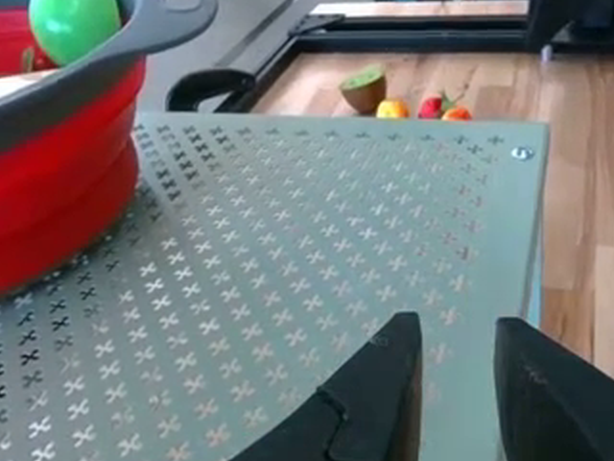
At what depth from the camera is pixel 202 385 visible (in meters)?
0.196

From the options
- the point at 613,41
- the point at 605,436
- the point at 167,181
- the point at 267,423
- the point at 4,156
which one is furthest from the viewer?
the point at 613,41

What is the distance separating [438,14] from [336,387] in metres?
0.838

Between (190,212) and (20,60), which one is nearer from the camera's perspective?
(190,212)

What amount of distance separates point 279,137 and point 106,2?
94 millimetres

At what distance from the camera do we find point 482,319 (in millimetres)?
194

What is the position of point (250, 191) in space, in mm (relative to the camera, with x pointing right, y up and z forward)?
(-24, 17, 281)

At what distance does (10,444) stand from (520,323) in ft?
0.524

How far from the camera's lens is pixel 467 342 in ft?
0.616

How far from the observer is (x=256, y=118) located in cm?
33.6

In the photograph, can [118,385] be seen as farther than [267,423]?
Yes

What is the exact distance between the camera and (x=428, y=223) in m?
0.239

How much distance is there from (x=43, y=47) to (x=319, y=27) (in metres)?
0.584

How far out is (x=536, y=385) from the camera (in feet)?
0.252

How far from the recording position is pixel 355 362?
8.5 cm

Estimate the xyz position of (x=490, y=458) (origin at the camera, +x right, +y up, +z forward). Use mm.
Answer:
(48, -59, 156)

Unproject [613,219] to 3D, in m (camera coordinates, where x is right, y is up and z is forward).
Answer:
(0.232, 0.008, 0.444)

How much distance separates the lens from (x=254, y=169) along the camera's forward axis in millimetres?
295

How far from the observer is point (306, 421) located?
0.068m

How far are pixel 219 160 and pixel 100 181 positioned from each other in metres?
0.069

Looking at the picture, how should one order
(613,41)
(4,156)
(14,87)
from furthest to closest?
(613,41), (14,87), (4,156)

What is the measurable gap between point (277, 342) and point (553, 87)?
532mm

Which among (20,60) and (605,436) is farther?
(20,60)
